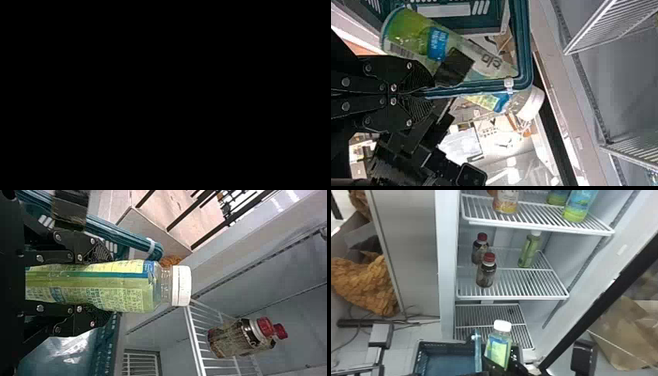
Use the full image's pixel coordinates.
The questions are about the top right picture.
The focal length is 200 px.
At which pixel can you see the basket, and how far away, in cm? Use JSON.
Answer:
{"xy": [525, 39], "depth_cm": 20.4}

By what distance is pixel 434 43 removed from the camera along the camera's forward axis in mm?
206

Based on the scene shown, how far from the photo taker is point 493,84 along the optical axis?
0.204m

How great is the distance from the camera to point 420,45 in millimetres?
209

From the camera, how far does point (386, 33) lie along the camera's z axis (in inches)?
8.12

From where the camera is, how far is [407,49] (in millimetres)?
210

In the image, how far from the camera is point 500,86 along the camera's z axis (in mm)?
204
